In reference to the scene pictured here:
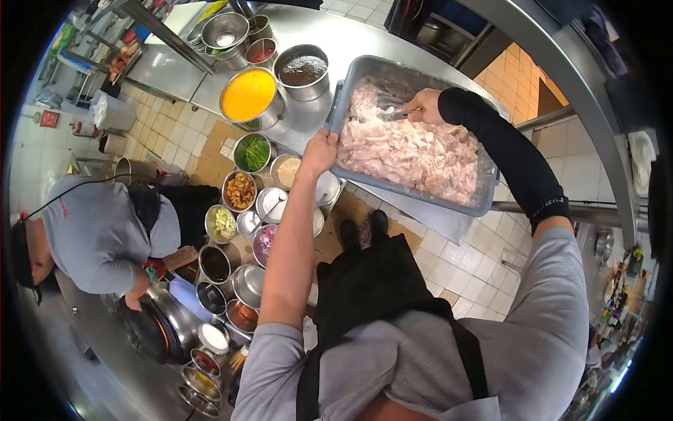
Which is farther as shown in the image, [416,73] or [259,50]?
[259,50]

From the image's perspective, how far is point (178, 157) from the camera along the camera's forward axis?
58.58 inches

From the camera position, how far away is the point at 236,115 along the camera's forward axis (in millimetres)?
542

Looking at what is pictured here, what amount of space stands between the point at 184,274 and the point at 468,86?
1523 mm

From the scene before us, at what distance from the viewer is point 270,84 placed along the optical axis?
0.538 meters

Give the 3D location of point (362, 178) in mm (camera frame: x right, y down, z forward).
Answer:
(61, -76, 510)

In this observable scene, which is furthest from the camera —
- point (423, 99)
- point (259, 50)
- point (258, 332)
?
point (259, 50)

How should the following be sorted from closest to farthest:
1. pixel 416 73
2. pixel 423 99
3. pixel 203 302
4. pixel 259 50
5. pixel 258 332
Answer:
1. pixel 258 332
2. pixel 423 99
3. pixel 416 73
4. pixel 259 50
5. pixel 203 302

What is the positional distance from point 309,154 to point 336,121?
0.464 ft

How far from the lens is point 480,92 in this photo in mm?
588

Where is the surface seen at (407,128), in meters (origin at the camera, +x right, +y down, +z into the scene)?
(0.212, -0.244, 0.582)

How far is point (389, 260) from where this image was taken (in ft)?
2.338

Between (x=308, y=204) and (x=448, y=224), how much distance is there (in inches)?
19.44

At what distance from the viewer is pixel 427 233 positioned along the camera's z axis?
56.92 inches

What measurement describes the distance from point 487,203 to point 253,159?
30.91 inches

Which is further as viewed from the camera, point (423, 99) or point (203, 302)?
point (203, 302)

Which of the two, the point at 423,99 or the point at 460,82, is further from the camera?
the point at 460,82

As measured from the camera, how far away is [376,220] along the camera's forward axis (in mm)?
1445

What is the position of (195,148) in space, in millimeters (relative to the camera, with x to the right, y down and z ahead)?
(-1193, -524, 1493)

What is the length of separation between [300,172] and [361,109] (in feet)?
0.832

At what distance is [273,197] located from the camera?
72.1 centimetres

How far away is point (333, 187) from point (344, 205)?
0.782 meters

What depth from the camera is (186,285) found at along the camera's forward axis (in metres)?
0.815
